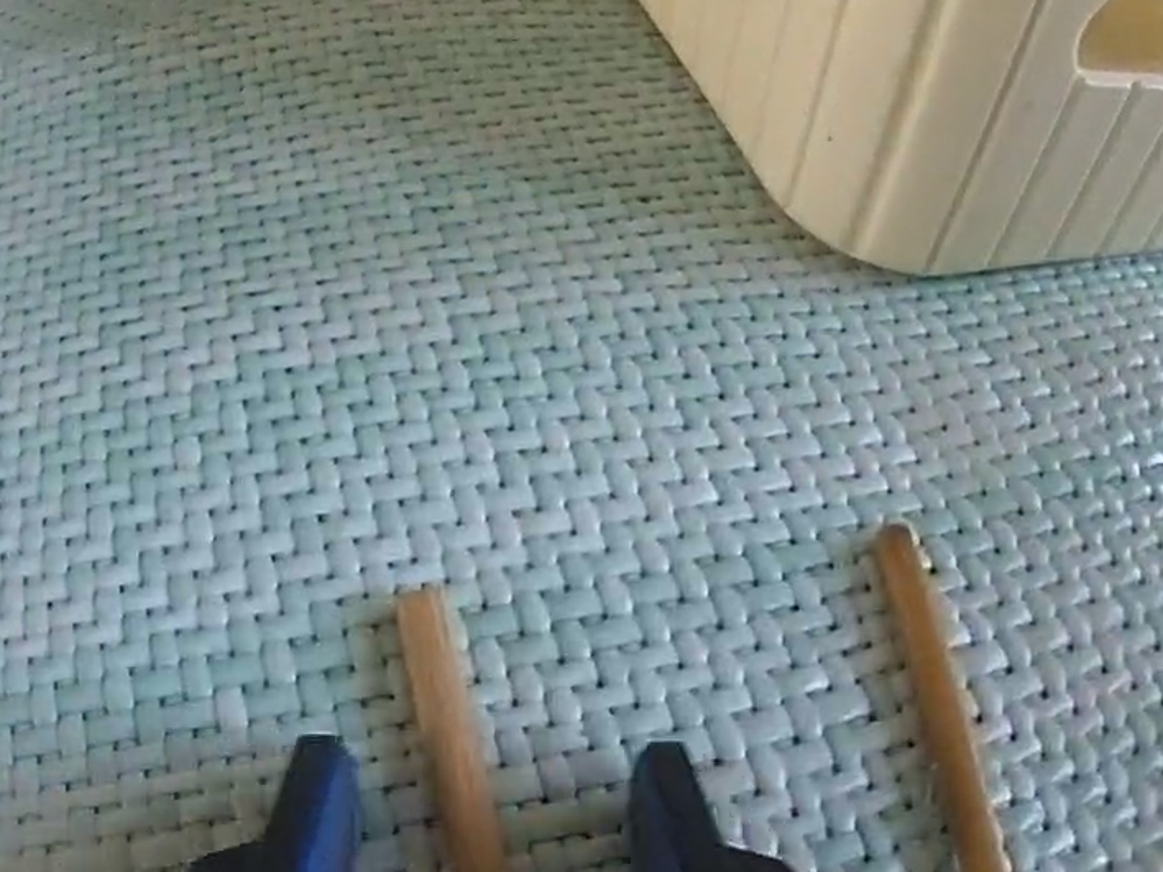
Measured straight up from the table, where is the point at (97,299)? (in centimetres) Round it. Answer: 0
